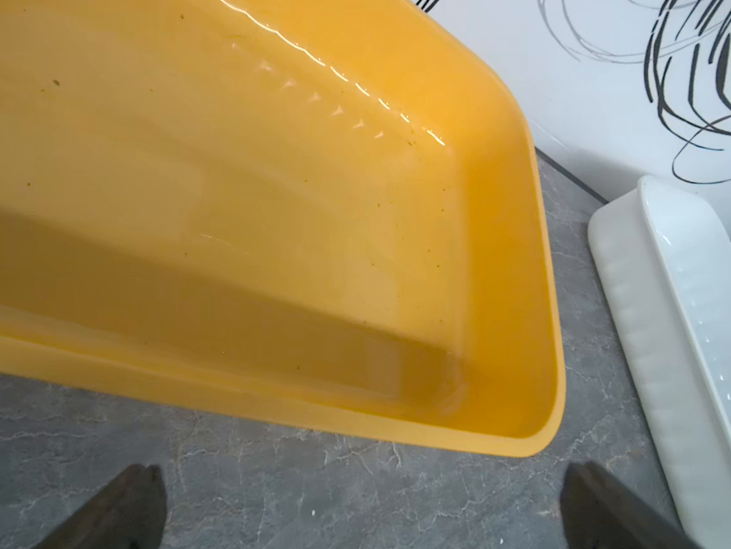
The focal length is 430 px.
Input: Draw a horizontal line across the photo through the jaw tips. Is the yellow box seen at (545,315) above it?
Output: Yes.
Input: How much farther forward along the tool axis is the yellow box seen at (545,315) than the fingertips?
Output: 14.0 centimeters.
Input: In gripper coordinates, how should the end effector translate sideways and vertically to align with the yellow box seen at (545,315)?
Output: Right 10.7 centimeters and down 6.2 centimeters.
